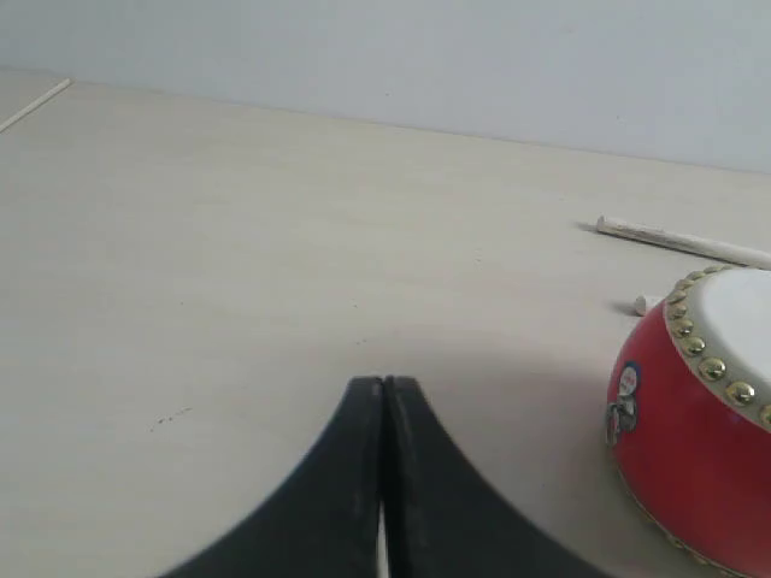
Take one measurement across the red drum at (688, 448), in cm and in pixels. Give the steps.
True span ≈ 12.8 cm
Edges: (688, 276), (688, 549)
Span in the image = 549 − 276 = 273 px
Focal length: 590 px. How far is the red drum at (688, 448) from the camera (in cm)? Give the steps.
Depth = focal length × true span ÷ span in the image = 590 × 12.8 ÷ 273 = 27.7 cm
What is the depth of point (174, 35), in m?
0.63
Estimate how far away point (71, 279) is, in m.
0.40
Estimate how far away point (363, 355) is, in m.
0.37
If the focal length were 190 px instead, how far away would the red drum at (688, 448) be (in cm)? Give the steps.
Depth = focal length × true span ÷ span in the image = 190 × 12.8 ÷ 273 = 8.9 cm
